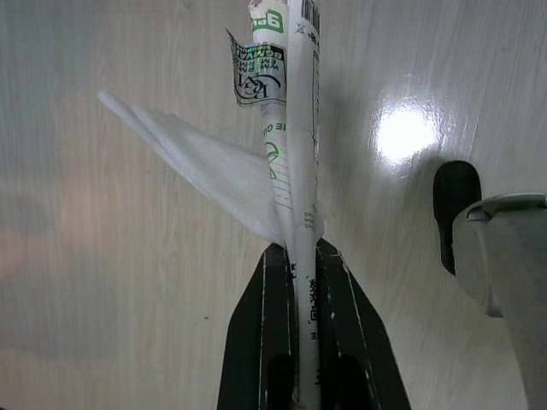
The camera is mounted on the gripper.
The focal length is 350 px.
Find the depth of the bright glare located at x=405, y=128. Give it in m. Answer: 0.563
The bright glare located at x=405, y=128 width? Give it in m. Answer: 0.092
